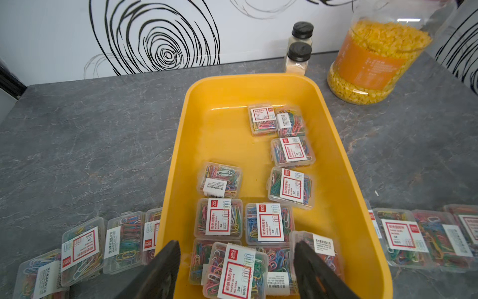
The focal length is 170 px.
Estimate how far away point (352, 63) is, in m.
0.332
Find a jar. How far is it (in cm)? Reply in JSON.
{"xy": [394, 27], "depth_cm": 27.0}
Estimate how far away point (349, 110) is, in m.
0.375
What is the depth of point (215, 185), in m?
0.271
